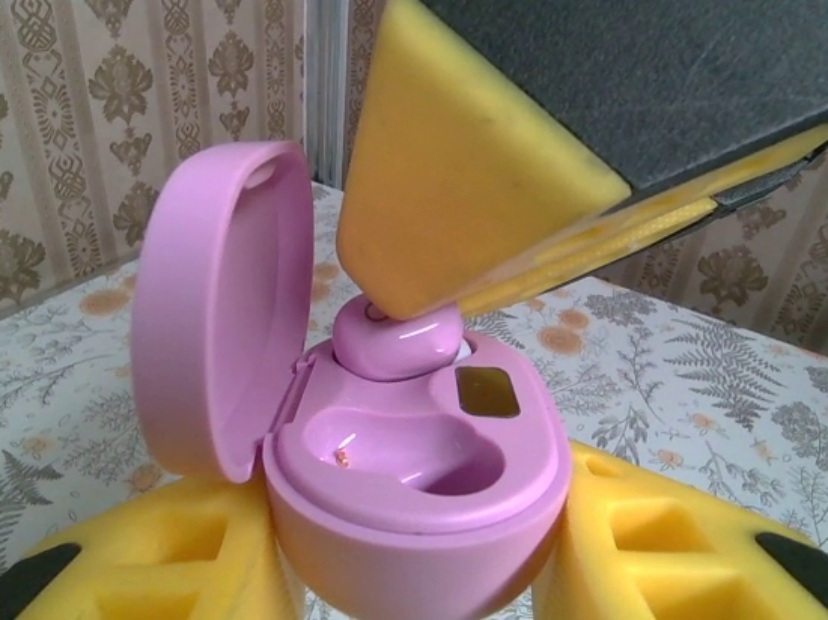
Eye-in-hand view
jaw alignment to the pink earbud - Left 0.3 cm, up 2.2 cm
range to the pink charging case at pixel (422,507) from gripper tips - 3.4 cm
